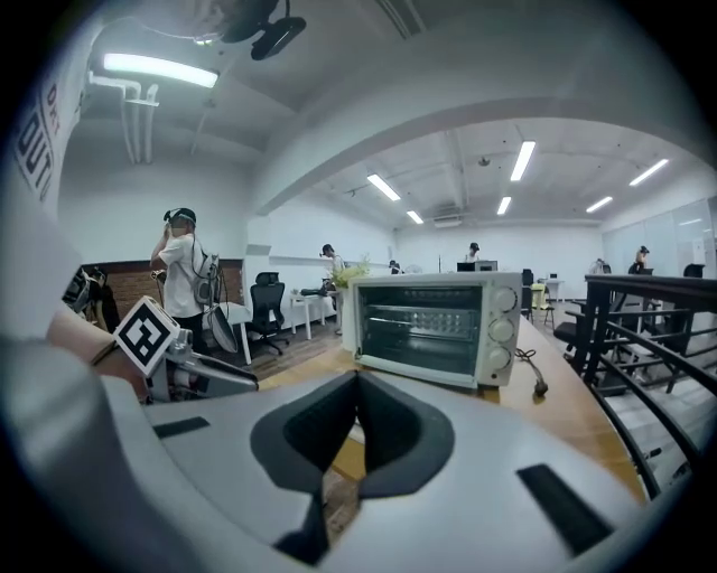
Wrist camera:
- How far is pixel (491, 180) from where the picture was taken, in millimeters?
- 3168 mm or so.
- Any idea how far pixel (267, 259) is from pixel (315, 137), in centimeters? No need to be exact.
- ~199 cm
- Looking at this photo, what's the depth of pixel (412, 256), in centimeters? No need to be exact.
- 567 cm or so.
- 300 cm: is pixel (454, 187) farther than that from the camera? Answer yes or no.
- yes
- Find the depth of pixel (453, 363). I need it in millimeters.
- That's 365 mm.
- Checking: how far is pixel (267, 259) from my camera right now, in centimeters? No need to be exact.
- It's 262 cm away.
